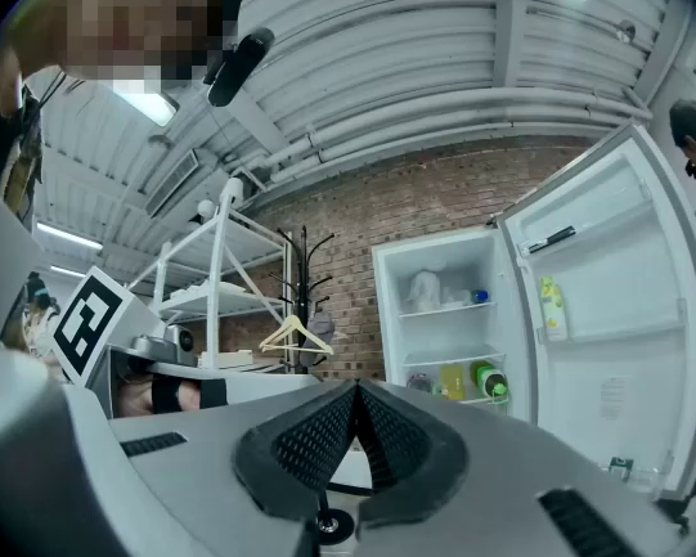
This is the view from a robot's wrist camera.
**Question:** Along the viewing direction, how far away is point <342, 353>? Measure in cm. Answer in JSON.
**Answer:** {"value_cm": 125.0}

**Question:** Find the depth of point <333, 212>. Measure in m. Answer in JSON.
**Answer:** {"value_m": 1.538}

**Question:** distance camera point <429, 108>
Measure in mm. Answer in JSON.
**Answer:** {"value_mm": 1002}

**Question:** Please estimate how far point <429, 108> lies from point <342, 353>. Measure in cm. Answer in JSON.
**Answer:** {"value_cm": 176.3}

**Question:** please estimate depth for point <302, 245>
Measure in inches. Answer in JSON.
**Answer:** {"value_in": 40.5}

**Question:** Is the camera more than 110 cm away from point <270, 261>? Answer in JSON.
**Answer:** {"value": true}

